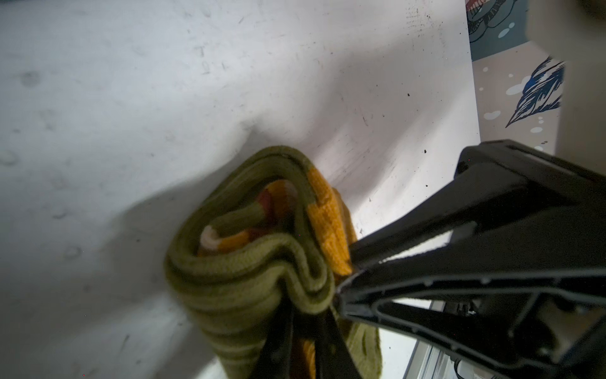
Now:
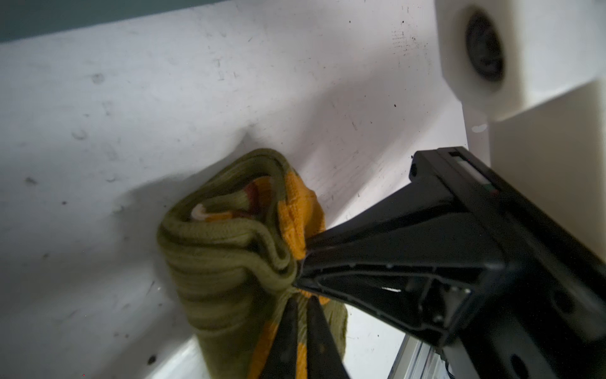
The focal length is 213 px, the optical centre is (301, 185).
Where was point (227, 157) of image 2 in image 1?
[216, 171]
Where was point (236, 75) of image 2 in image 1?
[226, 67]
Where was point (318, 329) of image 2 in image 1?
on the gripper
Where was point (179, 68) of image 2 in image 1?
[148, 60]
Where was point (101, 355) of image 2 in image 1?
out of view
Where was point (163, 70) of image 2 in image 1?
[126, 64]
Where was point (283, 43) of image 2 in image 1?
[283, 25]
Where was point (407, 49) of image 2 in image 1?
[422, 29]
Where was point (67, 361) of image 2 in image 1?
out of view
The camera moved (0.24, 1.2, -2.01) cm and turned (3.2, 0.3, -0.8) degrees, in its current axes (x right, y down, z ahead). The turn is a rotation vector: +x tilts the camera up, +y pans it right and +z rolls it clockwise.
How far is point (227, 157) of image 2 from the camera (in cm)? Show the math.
Match in image 1: (216, 171)
Lens distortion: small
With the camera's turn undone = (216, 171) rotated by (-3.2, -0.3, 0.8) degrees = (215, 182)
Parallax in y = 182 - 157 = 25 px
Pixels from centre = 182 - 185 = -3 px
Depth = (focal length · move down - pixels from centre · move ahead) / parallax = (213 · 1.2 - (-3) · (-2.01)) / 25 = (255.6 - 6.03) / 25 = 249.57 / 25 = 10.0 cm
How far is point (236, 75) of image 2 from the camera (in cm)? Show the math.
Match in image 1: (226, 67)
Lens distortion: small, but non-square pixels can throw off triangulation
Estimated depth ≈ 11.1 cm
